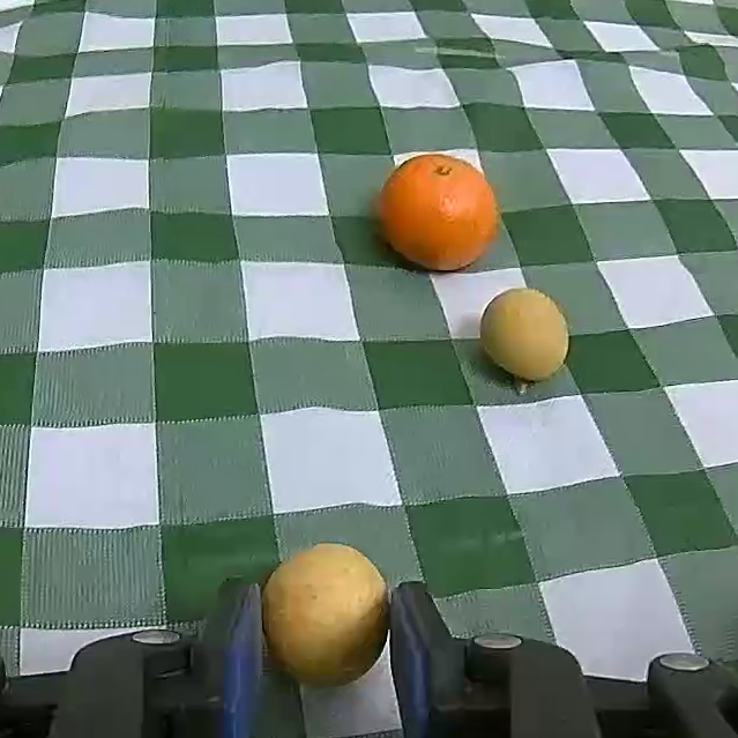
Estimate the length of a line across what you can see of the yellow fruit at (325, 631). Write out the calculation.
True size ≈ 2.6 cm
Edge pixels: (325, 543), (325, 687)
Apparent size = 687 - 543 = 144 px
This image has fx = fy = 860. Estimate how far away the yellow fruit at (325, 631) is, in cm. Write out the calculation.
Distance from the camera = focal length · true size / apparent size = 860 · 2.6 / 144 = 15.5 cm
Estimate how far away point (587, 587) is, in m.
0.20
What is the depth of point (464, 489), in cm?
21.9
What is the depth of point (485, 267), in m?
0.28
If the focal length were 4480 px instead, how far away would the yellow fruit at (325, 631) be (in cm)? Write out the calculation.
Distance from the camera = focal length · true size / apparent size = 4480 · 2.6 / 144 = 80.9 cm
